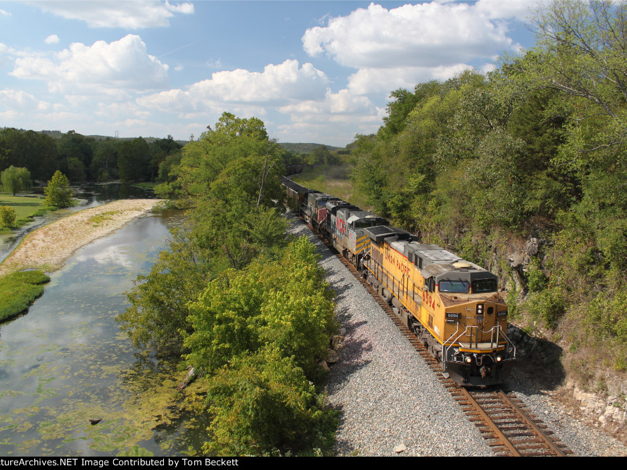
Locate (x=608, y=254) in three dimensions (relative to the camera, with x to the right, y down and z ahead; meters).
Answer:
(10.55, 0.69, 14.51)

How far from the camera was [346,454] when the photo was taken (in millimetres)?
11125

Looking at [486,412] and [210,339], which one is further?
[210,339]

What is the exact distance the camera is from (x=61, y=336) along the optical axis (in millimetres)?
23964

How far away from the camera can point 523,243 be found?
62.8 feet

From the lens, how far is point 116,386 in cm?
1869

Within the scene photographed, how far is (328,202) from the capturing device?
35.3 meters

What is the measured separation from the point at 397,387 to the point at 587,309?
7.49 meters

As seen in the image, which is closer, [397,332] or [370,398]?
[370,398]

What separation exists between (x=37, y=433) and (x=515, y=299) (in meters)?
20.5

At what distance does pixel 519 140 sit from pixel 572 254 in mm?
5959

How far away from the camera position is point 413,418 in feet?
39.0

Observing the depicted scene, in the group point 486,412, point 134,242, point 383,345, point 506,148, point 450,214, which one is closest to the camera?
point 486,412

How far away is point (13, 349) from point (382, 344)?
66.6 ft

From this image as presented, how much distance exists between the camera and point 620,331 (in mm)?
12360

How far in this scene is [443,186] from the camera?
2778 centimetres

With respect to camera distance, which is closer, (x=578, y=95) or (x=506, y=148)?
(x=578, y=95)

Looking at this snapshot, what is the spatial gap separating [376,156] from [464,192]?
19.1m

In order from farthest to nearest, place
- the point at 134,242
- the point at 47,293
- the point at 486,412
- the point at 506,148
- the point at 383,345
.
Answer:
1. the point at 134,242
2. the point at 47,293
3. the point at 506,148
4. the point at 383,345
5. the point at 486,412

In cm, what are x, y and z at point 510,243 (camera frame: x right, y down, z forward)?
(963, 39, 1983)

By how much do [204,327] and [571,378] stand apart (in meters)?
13.3

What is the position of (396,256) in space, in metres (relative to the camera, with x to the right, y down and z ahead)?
(3.85, 0.99, 18.90)

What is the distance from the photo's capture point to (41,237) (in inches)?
1904
